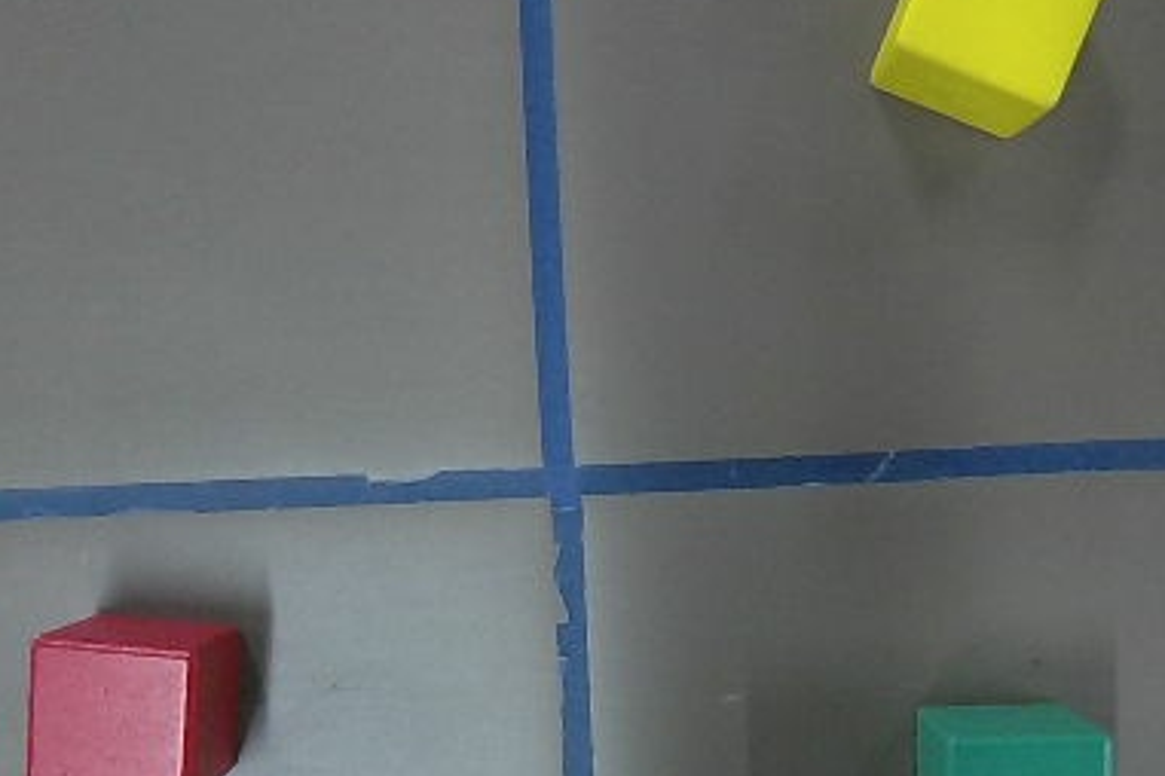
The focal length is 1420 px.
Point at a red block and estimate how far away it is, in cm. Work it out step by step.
Position in the image: (136, 698)
Endpoints: (31, 704), (238, 718)
Apparent span = √((238 - 31)² + (718 - 704)²) = 207 px
True span ≈ 6.3 cm
Depth = focal length · true span / apparent span = 1420 · 6.3 / 207 = 43.2 cm
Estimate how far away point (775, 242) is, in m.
0.452
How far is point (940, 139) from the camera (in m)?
0.448
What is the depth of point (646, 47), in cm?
44.4
